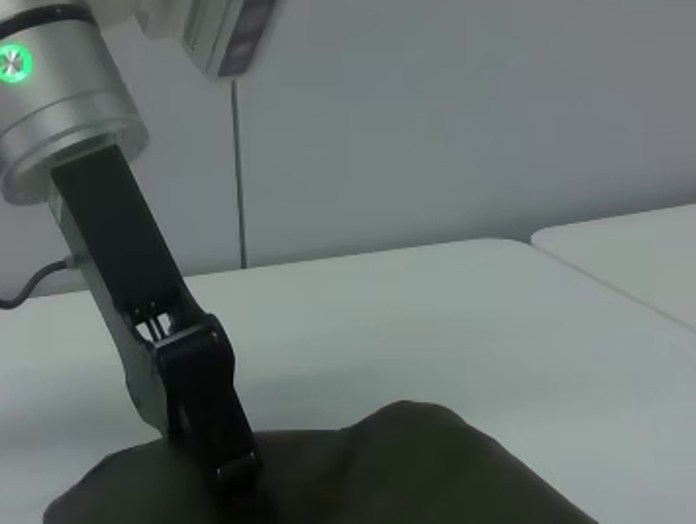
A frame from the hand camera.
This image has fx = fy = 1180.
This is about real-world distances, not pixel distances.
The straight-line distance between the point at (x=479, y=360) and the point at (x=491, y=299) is 9.6 cm.
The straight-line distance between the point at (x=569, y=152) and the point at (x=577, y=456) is 38.1 cm.
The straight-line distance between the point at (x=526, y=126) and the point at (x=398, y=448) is 38.8 cm.
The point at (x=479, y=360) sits 64.0 cm from the camera.
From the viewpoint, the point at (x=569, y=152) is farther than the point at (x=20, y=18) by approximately 47.8 cm.
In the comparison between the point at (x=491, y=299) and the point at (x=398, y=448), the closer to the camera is the point at (x=398, y=448).
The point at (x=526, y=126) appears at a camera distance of 85.4 cm.
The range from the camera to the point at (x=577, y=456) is 53.4 cm.
